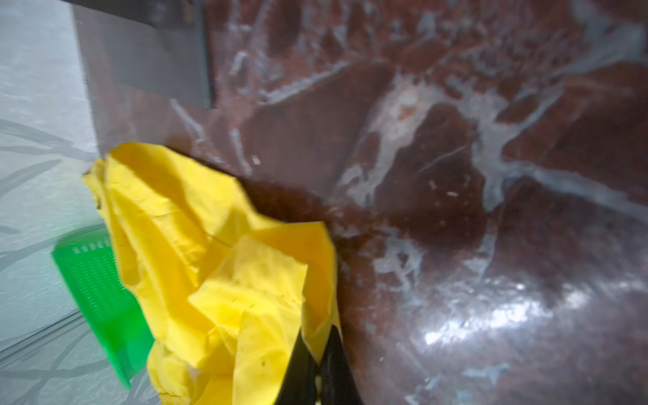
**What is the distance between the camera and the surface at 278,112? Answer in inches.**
4.5 in

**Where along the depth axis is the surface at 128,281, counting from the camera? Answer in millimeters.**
257 mm

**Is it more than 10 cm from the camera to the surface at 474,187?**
No

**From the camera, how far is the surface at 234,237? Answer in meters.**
0.182 m

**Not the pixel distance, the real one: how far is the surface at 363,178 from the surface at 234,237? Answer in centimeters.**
12.5 cm

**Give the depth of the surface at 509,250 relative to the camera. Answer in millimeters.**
76 mm

